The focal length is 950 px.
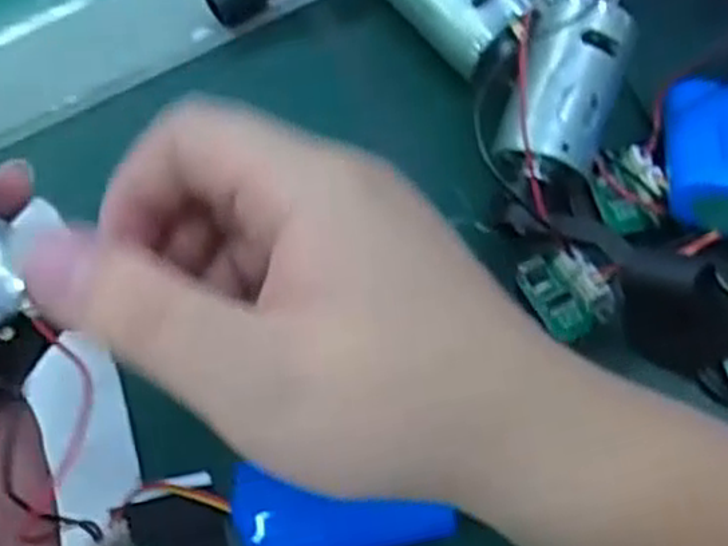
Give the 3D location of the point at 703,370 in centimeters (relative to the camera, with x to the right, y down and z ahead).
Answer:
(11.8, 3.4, 33.3)

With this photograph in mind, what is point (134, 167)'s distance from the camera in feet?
0.775

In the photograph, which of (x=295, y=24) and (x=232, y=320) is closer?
(x=232, y=320)

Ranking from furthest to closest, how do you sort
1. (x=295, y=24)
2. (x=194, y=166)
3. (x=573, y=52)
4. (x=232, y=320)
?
(x=295, y=24) → (x=573, y=52) → (x=194, y=166) → (x=232, y=320)

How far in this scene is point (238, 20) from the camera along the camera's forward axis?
38.8 centimetres

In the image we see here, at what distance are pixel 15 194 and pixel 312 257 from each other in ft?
0.342

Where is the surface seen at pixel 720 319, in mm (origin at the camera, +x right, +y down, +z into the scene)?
(116, 16, 316)

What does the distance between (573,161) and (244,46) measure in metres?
0.141

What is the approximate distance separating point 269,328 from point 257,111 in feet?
0.707

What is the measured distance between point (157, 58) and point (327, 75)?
0.067 m

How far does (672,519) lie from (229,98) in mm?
241

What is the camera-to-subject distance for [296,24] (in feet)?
1.274

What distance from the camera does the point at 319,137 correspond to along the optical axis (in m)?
0.400

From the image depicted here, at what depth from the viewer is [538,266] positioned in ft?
1.109

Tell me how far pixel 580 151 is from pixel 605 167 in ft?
0.081

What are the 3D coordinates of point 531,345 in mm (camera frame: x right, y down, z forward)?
(42, 19, 240)

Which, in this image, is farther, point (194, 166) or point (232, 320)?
point (194, 166)

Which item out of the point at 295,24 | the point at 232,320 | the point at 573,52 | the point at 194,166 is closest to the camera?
the point at 232,320

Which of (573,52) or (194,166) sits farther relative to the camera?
(573,52)

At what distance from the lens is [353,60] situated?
0.390m

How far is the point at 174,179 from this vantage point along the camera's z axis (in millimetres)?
234

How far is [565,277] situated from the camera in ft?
1.103

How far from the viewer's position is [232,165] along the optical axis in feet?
0.729
